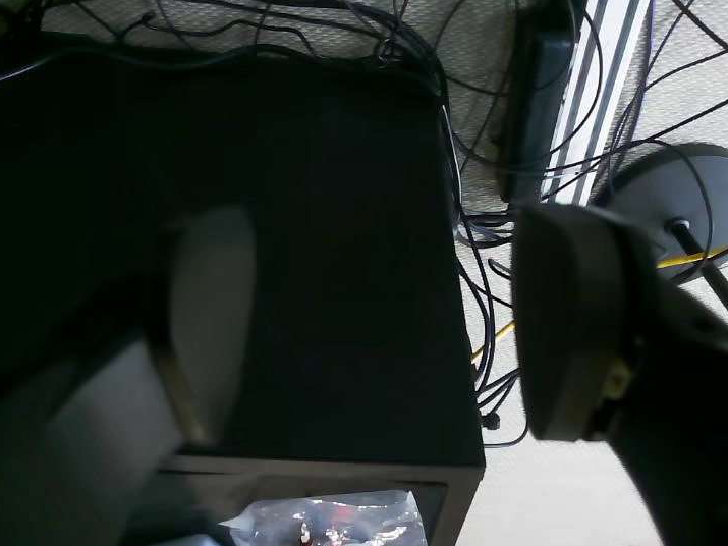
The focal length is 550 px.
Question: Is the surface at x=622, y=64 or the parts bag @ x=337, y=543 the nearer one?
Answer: The parts bag @ x=337, y=543

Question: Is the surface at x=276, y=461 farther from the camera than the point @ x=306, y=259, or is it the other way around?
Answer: The point @ x=306, y=259

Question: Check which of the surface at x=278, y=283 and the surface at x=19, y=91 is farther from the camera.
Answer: The surface at x=19, y=91

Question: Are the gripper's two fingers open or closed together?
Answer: Open, with a gap between them

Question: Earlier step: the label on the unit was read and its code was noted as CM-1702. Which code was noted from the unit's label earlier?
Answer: The code noted was CM-1702.

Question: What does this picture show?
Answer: It shows a gripper's view of a large black boxy object surrounded by tangled cables, with a clear plastic bag at the bottom.

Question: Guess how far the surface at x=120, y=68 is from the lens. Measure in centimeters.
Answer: 51.7 cm

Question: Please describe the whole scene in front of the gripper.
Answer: Two blurry dark gripper fingers reach in over a large black boxy object. Many thin, mostly black cables run around it on a pale surface, with a silvery strip and a grey rounded object at the right. A clear plastic bag is partly visible at the bottom edge.

